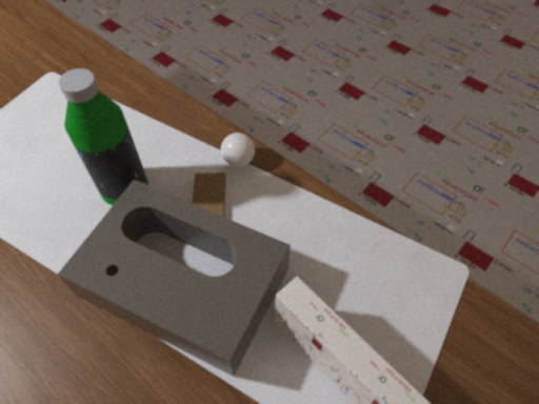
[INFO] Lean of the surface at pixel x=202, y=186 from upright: 90 deg
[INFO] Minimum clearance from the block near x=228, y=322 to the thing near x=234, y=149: 85 millimeters
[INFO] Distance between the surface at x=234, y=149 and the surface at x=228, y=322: 208 millimeters
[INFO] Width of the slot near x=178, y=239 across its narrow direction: 40 millimeters
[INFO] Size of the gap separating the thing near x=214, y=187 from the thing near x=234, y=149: 11 millimeters
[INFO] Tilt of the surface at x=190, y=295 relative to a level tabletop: 0 deg
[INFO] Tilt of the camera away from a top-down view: 34 deg
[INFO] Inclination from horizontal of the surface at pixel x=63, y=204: 0 deg
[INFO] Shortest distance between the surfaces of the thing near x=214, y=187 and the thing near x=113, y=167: 54 millimeters
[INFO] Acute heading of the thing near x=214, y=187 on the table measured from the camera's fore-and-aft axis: 1 deg
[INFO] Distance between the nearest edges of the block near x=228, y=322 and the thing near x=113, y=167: 11 millimeters
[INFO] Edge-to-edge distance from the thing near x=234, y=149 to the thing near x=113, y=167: 90 millimeters
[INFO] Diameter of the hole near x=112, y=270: 12 millimeters
